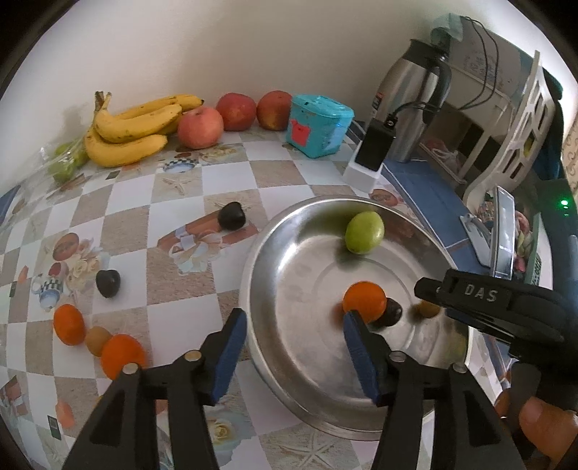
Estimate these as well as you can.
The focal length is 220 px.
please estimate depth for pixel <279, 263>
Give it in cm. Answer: It's roughly 20.0 cm from the lens.
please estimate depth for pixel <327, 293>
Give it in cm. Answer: It's roughly 20.1 cm from the lens.
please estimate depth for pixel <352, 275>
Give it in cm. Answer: It's roughly 21.8 cm from the lens.
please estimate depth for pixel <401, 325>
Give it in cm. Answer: It's roughly 19.5 cm from the lens.
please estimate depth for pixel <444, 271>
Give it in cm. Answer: It's roughly 21.4 cm from the lens.
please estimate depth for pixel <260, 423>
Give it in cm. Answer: It's roughly 12.9 cm from the lens.
